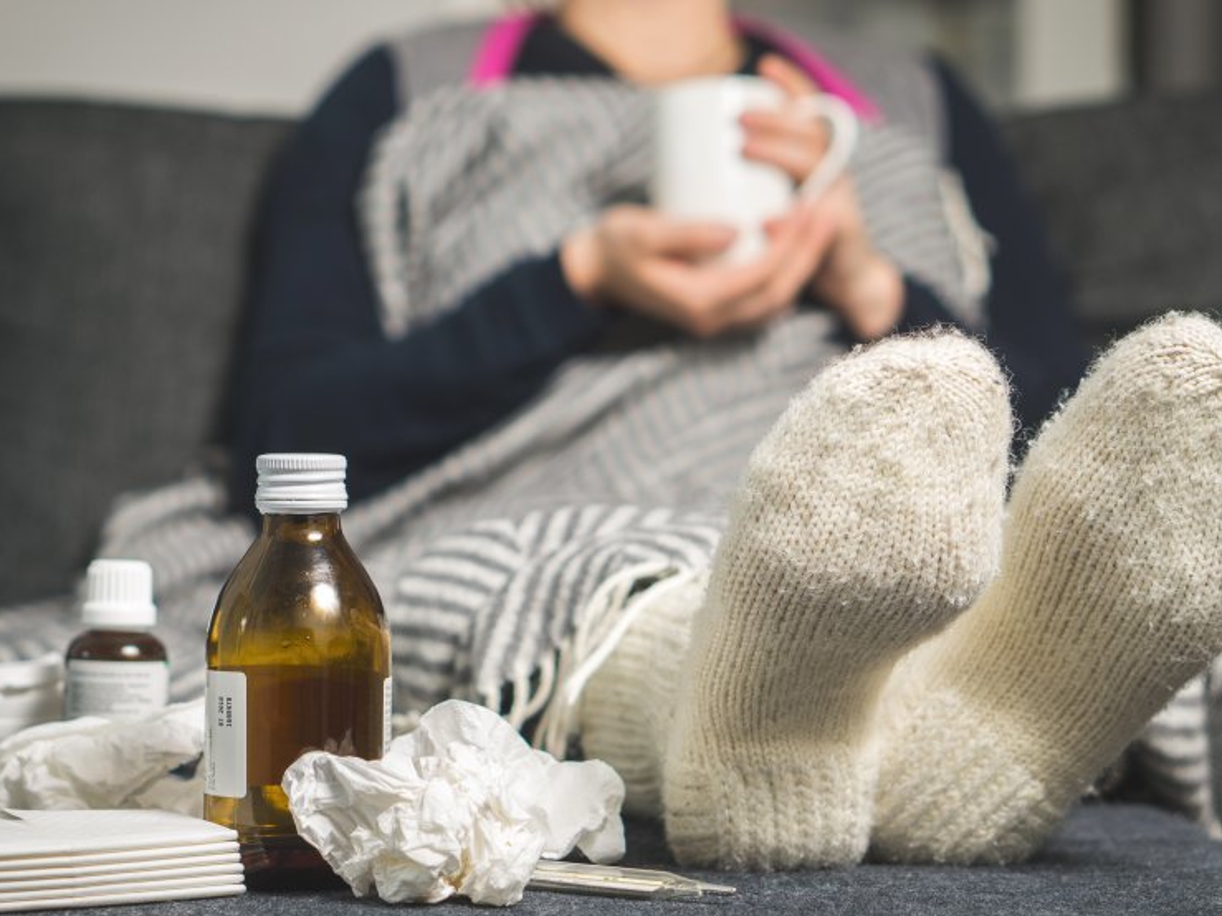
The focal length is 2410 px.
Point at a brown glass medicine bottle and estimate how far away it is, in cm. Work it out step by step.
Pixel: (293, 667)
Endpoints: (267, 885), (316, 455)
Apparent size = √((316 - 267)² + (885 - 455)²) = 433 px
Actual size ≈ 16.7 cm
Depth = focal length · actual size / apparent size = 2410 · 16.7 / 433 = 92.9 cm
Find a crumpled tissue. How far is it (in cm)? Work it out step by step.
Pixel: (452, 811)
Endpoints: (293, 811), (620, 807)
Apparent size = √((620 - 293)² + (811 - 807)²) = 327 px
Actual size ≈ 12.5 cm
Depth = focal length · actual size / apparent size = 2410 · 12.5 / 327 = 92.1 cm
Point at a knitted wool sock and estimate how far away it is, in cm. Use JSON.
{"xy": [1090, 597], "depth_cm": 97.6}
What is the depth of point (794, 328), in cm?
142.1
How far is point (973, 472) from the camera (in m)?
0.928
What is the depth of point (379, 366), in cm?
139.7
